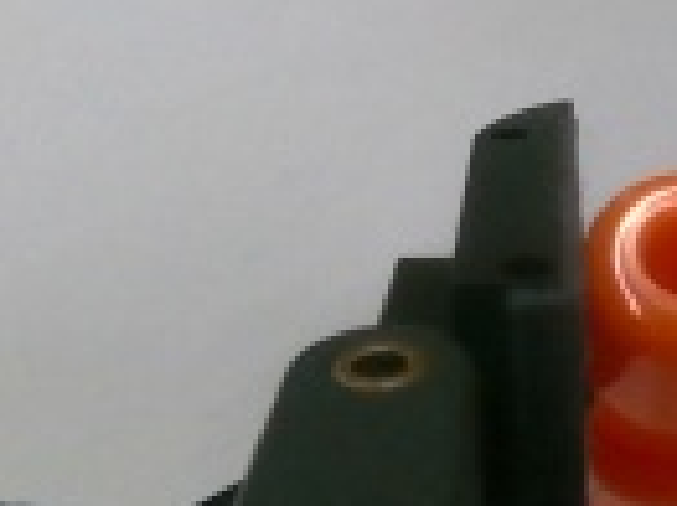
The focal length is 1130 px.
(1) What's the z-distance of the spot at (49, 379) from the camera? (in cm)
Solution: 21.0 cm
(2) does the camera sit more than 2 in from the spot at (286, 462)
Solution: yes
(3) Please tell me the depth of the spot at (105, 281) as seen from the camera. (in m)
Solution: 0.223 m
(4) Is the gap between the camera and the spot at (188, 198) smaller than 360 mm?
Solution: yes
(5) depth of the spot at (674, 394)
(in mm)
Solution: 98 mm
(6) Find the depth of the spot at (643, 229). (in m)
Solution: 0.098 m
